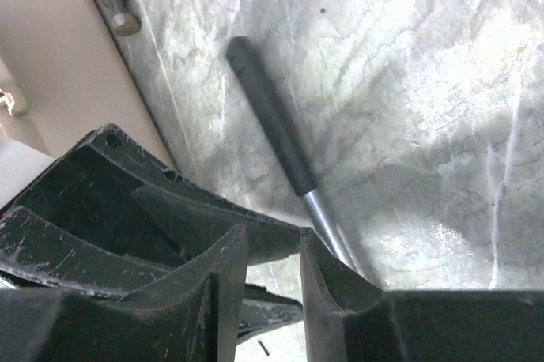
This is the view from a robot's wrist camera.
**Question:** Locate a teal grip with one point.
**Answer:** No teal grip in view.

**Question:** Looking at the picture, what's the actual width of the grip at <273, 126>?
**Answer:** Around 1.4 centimeters.

